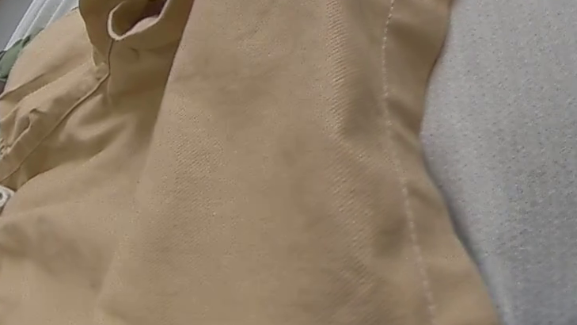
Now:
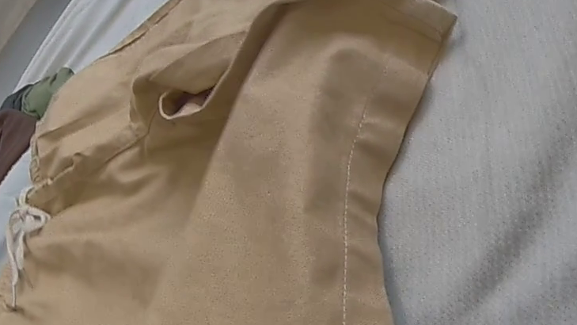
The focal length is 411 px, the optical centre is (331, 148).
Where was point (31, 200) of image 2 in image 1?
out of view
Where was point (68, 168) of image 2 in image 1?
[25, 130]
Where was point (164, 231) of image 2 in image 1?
[124, 199]
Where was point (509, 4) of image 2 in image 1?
out of view
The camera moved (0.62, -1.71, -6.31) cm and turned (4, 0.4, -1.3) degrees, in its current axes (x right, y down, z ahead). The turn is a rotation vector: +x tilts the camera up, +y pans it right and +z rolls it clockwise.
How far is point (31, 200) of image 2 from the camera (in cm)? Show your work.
In image 1: out of view, so can't triangulate
Estimated depth ≈ 35.0 cm
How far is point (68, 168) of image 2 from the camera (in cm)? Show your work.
In image 1: (25, 130)
Lens distortion: too large to triangulate
Estimated depth ≈ 30.7 cm
